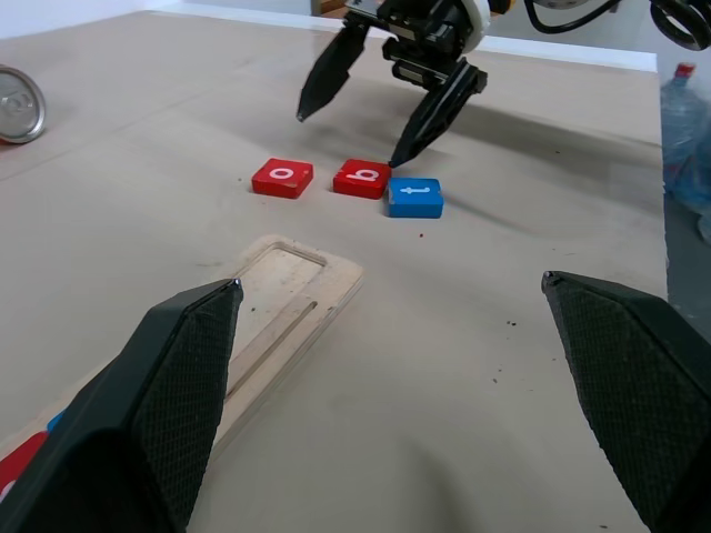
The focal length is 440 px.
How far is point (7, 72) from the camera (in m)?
0.301
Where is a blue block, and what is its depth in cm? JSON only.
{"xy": [413, 197], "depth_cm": 24.7}
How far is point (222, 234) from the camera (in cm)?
23.3
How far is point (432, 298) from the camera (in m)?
0.197
